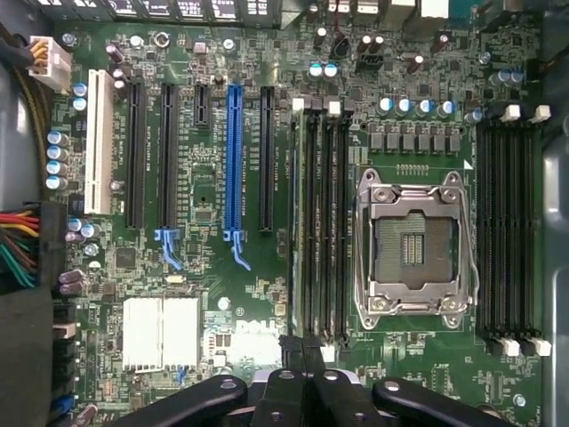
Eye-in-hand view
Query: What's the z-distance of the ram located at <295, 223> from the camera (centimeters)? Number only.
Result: 22.0
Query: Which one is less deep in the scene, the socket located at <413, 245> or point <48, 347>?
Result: point <48, 347>
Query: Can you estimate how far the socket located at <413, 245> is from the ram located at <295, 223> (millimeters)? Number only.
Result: 78
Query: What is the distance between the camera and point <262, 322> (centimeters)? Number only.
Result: 22.2
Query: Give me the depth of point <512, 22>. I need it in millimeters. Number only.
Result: 236
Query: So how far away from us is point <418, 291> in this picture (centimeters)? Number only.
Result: 22.2
